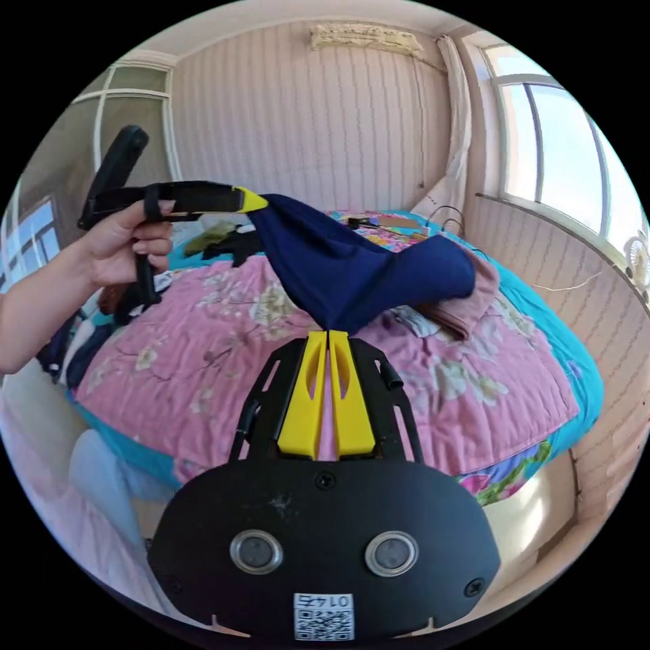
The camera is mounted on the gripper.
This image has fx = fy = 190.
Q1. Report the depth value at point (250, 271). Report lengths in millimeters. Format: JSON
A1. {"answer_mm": 602}

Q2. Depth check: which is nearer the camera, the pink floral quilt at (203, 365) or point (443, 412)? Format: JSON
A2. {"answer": "point (443, 412)"}

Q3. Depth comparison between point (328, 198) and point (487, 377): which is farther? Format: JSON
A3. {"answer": "point (328, 198)"}

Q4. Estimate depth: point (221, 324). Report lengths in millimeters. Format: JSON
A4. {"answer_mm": 431}

